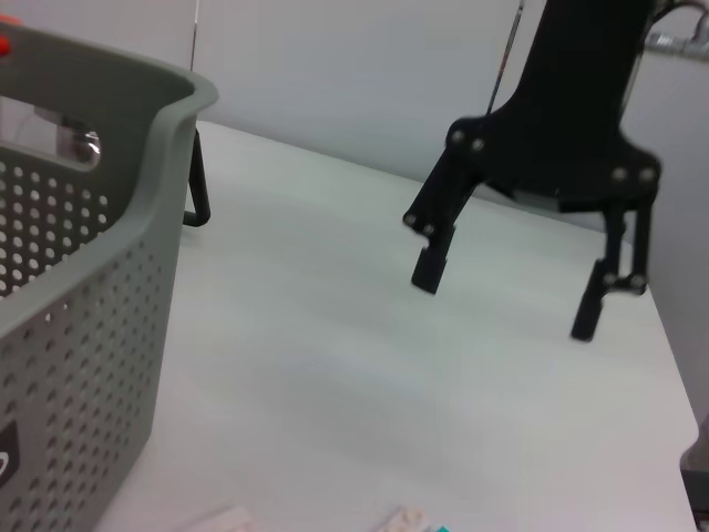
Query: Of the two, point (451, 416) and point (223, 170), which is closest to the camera?
(1) point (223, 170)
(2) point (451, 416)
Result: (2) point (451, 416)
Query: Can you tell how far point (168, 339) is from the camera?
(1) 209 millimeters
(2) 97 millimeters
(3) 447 millimeters
Result: (3) 447 millimeters
Query: What's the distance from my viewpoint to point (566, 258)?
(1) 735 millimeters
(2) 396 millimeters
Result: (1) 735 millimeters
Query: So how far away from us is point (295, 313) in this picture?
(1) 510 millimeters
(2) 1096 millimeters
Result: (1) 510 millimeters
Query: Camera-to-point (325, 116) range?
(1) 1774 millimeters
(2) 3612 millimeters
(3) 872 millimeters
(4) 428 millimeters
Result: (3) 872 millimeters
Query: is point (677, 114) closer than 1000 millimeters to the camera
(1) No
(2) Yes
Result: (2) Yes
